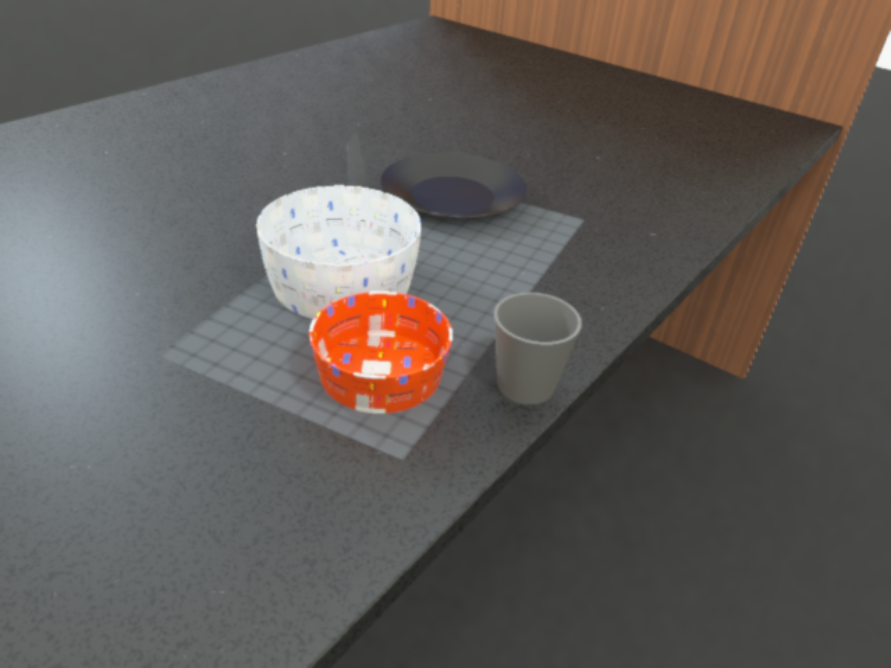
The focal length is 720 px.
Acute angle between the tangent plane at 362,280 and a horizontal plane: 85 deg
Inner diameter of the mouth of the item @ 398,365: 13.6 cm
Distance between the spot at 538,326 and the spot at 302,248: 34.2 cm
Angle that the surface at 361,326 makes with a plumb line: 10 deg
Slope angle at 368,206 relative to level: 85 deg
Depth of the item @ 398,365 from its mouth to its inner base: 4.9 cm
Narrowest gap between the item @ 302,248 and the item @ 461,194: 8.6 cm
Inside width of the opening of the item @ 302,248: 18.2 cm
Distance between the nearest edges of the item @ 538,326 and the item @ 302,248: 13.7 cm
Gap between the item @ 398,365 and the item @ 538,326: 4.3 cm
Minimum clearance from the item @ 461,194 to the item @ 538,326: 28.1 cm
